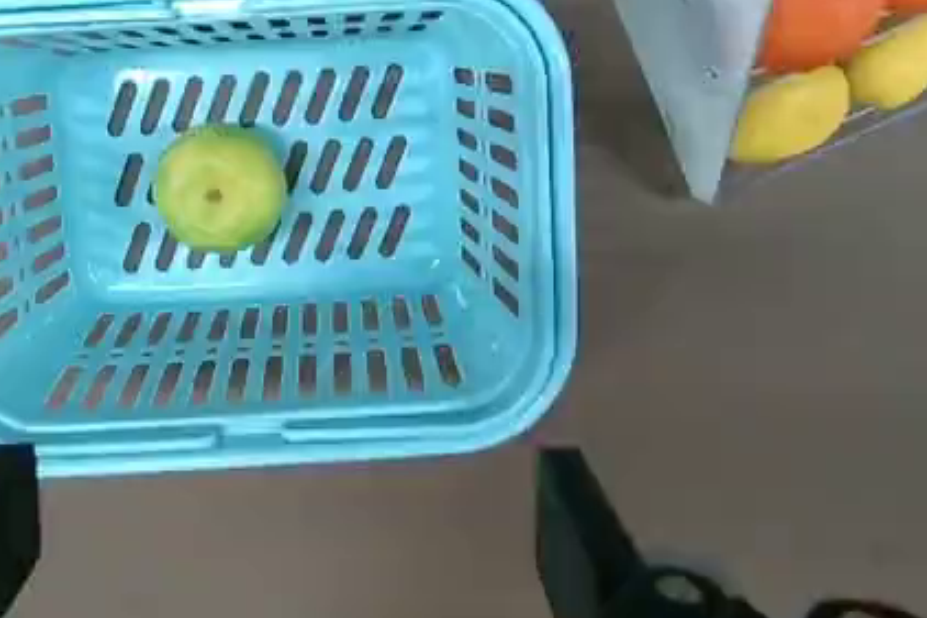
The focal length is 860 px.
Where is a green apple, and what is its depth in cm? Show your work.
Location: (218, 183)
Opposite edges: (154, 188), (284, 188)
Size in pixels = 284 − 154 = 130 px
Real size ≈ 7.8 cm
Depth = focal length × real size ÷ size in pixels = 860 × 7.8 ÷ 130 = 51.6 cm
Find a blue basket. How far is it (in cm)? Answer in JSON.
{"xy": [400, 324], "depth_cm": 52.7}
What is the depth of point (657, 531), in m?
0.618
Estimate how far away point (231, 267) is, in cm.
58.2
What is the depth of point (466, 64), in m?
0.498
